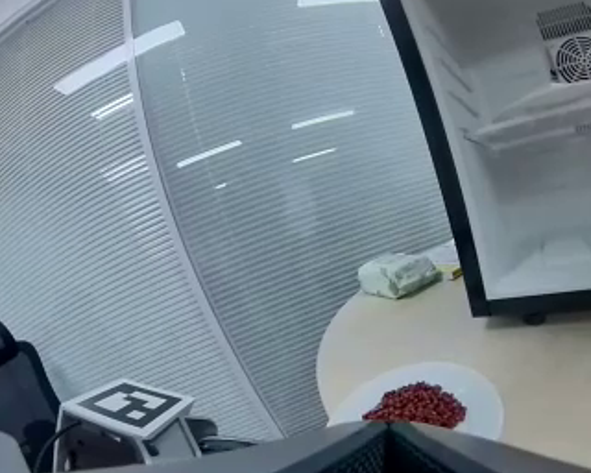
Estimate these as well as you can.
how much further back is the spot at pixel (503, 97) compared to the spot at pixel (468, 244)
Answer:
Something like 90 millimeters.
how much further back is the spot at pixel (427, 200) compared to the spot at pixel (349, 313)
Answer:
Something like 468 millimeters.
how much further back is the spot at pixel (209, 407) compared to the spot at pixel (490, 315)
Answer:
Something like 773 millimeters.
Quick one: depth of the spot at pixel (447, 351)?
Answer:
Approximately 267 millimeters.
How far is the spot at pixel (468, 244) away from the spot at pixel (447, 351)?
Answer:
Roughly 129 millimeters in a straight line.
What's the length of the vector from the spot at pixel (503, 97) to the spot at pixel (209, 407)?
Answer:
It comes to 1299 millimeters.
How far off is the spot at pixel (427, 200) from the spot at pixel (349, 313)?
Answer:
~684 millimeters
